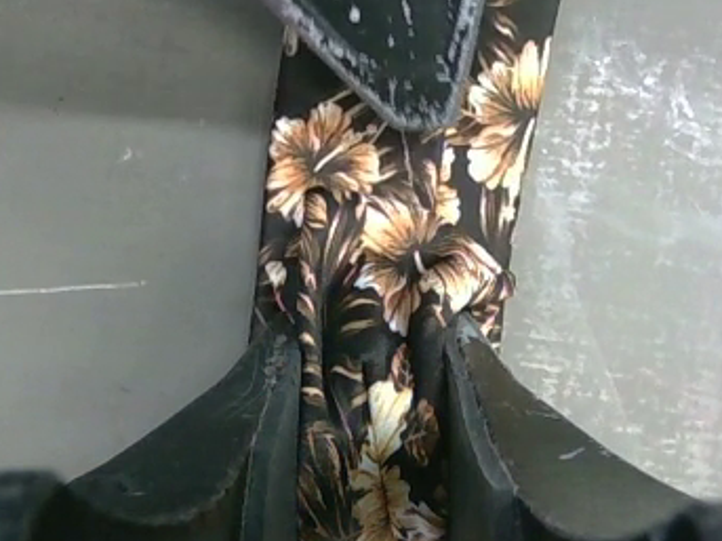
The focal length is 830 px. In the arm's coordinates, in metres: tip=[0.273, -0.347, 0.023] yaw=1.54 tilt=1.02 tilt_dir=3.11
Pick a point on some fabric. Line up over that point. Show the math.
Fabric: pixel (386, 226)
Spot straight below the gripper: (376, 334)
Gap right in the picture ≈ 0.002 m
Gap up in the picture ≈ 0.019 m
Picture right, in the arm's axes = (cos(yaw), sin(yaw)) = (cos(1.54), sin(1.54)) = (0.031, 1.000)
Picture up, in the arm's axes = (-sin(yaw), cos(yaw)) = (-1.000, 0.031)
Move = gap right × picture right + gap up × picture up = 0.002 × (0.031, 1.000) + 0.019 × (-1.000, 0.031) = (-0.019, 0.003) m
Goal = tip + move = (0.273, -0.347) + (-0.019, 0.003) = (0.254, -0.344) m
Length of the move = √((-0.019)² + 0.003²) = 0.019 m
Lined up already (within 0.02 m)? 0.019 < 0.02, so yes
